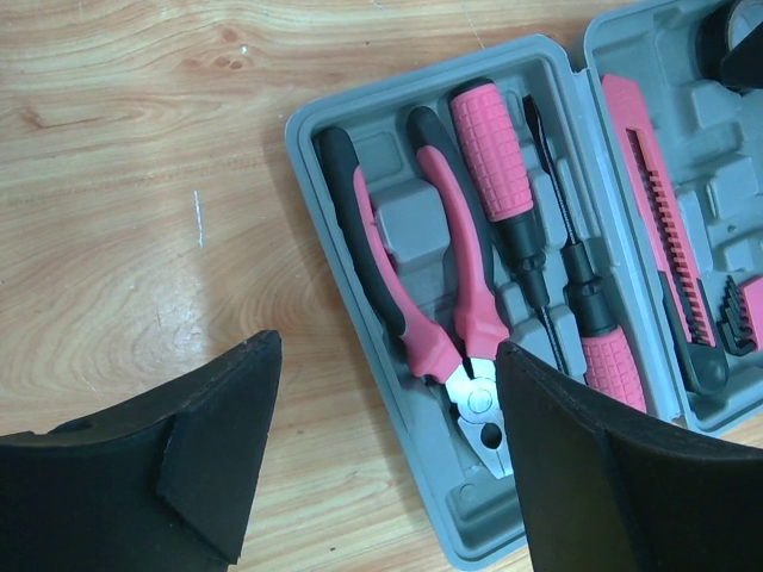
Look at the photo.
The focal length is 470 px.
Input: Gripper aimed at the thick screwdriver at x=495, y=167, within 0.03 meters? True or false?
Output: false
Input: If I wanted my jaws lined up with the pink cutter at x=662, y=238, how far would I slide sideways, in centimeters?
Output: 12.7 centimeters right.
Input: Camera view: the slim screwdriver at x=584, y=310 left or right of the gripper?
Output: Right, no doubt.
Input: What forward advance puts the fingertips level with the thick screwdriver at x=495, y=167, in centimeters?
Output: 8.0 centimeters along the approach axis.
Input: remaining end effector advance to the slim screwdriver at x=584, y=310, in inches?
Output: 1.8 inches in the pointing direction.
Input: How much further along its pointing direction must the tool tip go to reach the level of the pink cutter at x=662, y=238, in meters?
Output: That'd be 0.078 meters.
